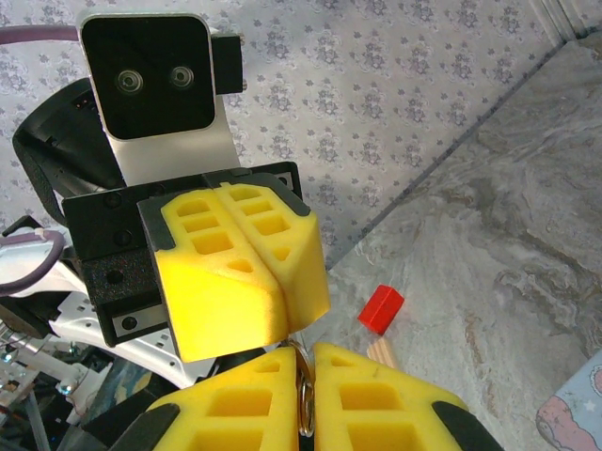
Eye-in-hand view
the red block at pixel x=381, y=308 lateral side - Right
axial distance tip to the red block at pixel x=381, y=308 - 33 cm
